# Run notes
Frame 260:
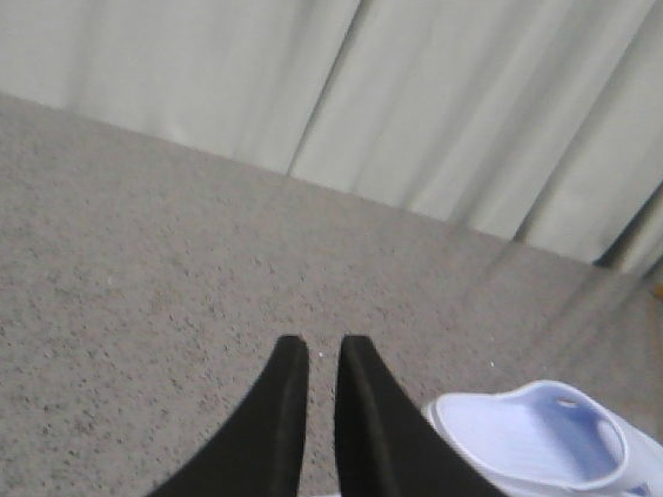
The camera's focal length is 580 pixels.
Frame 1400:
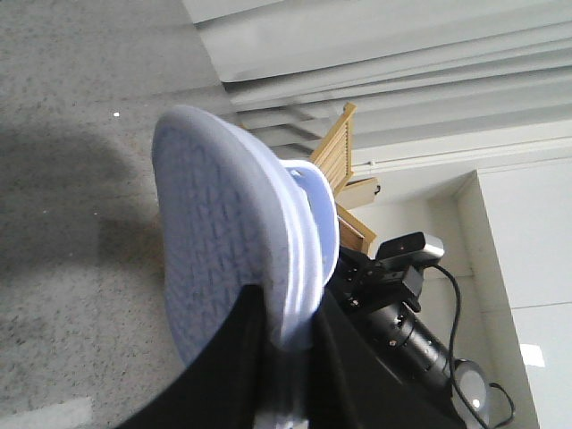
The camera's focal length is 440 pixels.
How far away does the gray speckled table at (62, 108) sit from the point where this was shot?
13.2 in
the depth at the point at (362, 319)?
15.3 in
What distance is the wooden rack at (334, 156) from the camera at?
42.7 in
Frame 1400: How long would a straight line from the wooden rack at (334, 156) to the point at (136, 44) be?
26.1 in
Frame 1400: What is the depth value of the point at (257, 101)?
40.2 in
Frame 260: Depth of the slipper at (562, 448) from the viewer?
18.5 in
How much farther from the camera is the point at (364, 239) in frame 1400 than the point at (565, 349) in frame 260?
8.6 in
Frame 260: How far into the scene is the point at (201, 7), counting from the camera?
22.6 in
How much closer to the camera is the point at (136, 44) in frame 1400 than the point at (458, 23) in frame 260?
7.0 in
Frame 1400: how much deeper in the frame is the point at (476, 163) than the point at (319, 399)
53.1 in
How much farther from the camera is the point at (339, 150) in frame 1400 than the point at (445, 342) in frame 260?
21.7 in
